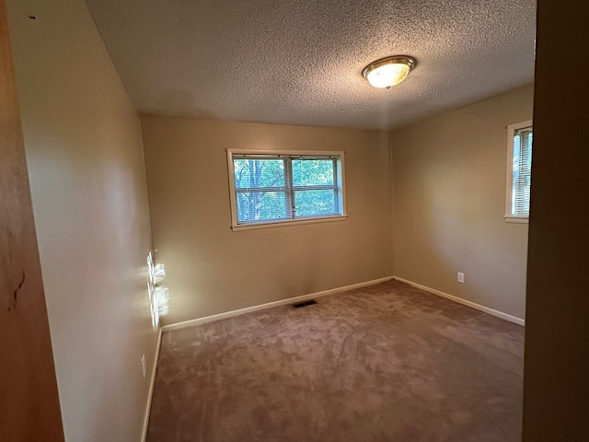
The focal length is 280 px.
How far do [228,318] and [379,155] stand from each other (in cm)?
305

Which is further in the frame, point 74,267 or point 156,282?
point 156,282

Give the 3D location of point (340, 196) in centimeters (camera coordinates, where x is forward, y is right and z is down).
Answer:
(391, 64, -34)

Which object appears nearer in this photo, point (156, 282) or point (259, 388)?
point (259, 388)

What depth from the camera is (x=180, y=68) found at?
1.90 metres

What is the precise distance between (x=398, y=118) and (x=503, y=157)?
1.24 m

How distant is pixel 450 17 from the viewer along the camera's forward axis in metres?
1.49

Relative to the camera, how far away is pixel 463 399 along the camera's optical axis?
5.98 ft

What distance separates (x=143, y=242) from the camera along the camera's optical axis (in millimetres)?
2277

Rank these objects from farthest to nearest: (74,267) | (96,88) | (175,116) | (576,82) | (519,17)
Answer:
(175,116) → (519,17) → (96,88) → (74,267) → (576,82)

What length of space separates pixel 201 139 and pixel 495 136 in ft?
10.2

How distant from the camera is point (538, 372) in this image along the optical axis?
0.62 m

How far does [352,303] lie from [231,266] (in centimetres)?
158

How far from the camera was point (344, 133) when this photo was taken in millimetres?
3836

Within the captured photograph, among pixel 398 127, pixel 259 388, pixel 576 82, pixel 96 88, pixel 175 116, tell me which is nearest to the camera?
pixel 576 82

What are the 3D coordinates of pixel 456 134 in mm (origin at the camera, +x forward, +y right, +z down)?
(3193, 1877, -994)

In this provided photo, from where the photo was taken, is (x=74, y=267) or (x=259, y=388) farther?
(x=259, y=388)

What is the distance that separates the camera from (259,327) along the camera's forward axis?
9.78 ft

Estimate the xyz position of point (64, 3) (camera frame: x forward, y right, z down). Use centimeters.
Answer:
(97, -81, -76)

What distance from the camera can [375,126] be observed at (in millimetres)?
3822

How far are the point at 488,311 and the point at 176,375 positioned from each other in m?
3.20

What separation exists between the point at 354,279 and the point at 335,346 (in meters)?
1.64

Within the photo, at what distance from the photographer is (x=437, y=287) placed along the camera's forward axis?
143 inches
